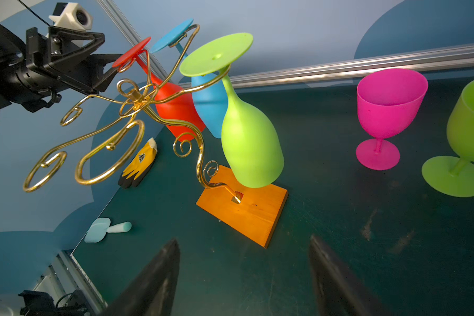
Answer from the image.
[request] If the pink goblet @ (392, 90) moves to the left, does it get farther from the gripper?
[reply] No
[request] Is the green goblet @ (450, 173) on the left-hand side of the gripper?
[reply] No
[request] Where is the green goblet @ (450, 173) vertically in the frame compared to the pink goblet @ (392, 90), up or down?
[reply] Down
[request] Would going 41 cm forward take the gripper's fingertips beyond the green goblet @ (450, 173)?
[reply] Yes
